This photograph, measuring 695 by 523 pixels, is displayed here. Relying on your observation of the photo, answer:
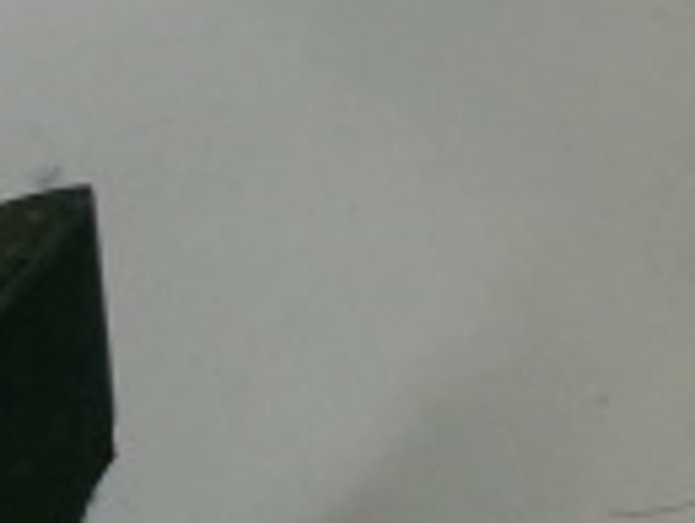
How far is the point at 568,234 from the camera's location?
0.187 m

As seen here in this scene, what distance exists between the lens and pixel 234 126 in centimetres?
19.0

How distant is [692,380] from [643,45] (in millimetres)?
75

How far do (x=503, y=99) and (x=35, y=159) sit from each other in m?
0.079

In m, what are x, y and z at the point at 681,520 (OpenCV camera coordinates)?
(0.046, 0.035, 0.159)

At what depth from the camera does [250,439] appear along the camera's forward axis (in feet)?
0.516

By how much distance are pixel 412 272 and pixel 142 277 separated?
0.040 meters

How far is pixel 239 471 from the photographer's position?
154 mm

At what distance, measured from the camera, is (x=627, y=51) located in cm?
21.7

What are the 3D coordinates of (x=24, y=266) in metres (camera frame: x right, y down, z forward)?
(-0.023, 0.000, 0.086)

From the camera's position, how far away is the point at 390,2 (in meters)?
0.215

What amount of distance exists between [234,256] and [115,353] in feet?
0.076

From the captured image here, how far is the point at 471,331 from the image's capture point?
0.172m

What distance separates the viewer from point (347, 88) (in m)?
0.199

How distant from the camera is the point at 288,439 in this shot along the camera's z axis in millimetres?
158

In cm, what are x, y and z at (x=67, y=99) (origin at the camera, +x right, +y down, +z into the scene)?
(-4.4, -2.6, 18.8)

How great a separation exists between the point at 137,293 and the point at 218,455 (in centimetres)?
2.7
